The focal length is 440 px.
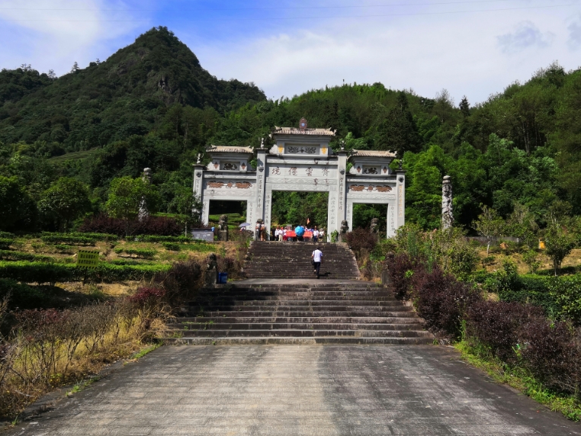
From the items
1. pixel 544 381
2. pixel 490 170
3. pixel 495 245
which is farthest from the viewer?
pixel 490 170

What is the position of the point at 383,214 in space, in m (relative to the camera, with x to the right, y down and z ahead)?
(7.88, -0.29, 37.14)

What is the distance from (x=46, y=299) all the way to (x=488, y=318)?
30.8ft

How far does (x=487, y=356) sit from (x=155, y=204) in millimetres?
22503

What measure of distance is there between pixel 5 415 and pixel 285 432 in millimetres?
2748

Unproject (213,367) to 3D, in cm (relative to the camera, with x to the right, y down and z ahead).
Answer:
(-110, 214, 627)

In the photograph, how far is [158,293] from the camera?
8.96 metres

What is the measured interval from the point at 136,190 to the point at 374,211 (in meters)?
19.6

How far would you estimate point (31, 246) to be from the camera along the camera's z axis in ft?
59.2

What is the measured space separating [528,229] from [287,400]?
67.8 ft

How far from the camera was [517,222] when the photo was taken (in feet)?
82.0

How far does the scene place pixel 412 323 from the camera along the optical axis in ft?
29.7

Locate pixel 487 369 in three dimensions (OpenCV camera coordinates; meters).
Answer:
(2.78, 2.14, 6.09)

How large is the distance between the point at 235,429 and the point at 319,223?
116ft

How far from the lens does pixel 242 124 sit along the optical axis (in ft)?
187

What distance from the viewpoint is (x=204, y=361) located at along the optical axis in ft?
21.8

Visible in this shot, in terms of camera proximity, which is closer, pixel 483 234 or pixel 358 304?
pixel 358 304

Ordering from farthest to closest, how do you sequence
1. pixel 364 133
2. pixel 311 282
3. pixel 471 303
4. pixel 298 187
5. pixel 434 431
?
pixel 364 133, pixel 298 187, pixel 311 282, pixel 471 303, pixel 434 431

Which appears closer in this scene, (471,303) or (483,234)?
(471,303)

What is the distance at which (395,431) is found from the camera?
3.95m

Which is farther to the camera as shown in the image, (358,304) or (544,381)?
(358,304)

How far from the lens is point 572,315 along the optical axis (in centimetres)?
675

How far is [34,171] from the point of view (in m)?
40.3
